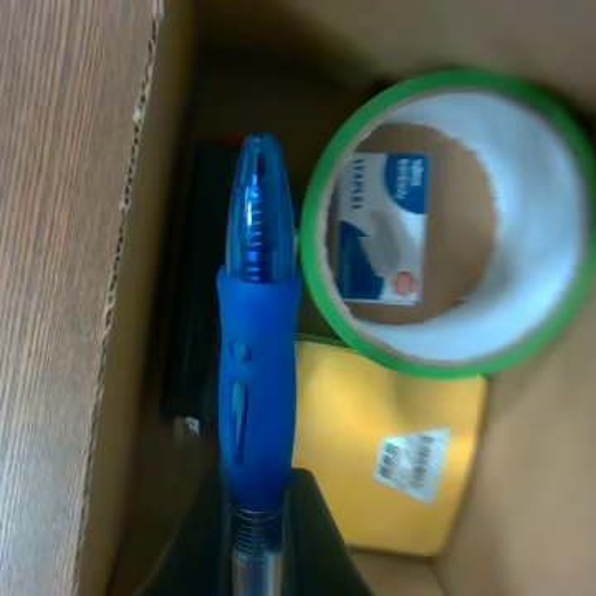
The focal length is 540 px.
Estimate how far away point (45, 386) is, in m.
0.207
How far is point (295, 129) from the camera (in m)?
0.191
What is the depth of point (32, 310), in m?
0.201
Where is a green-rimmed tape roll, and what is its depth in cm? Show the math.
Position in the image: (523, 138)
Edges: (431, 377), (475, 72)
Size in the image = √((475 − 431)² + (377 − 72)²) = 308 px
True size ≈ 8.7 cm
Depth = focal length × true size ÷ size in the image = 540 × 8.7 ÷ 308 = 15.3 cm
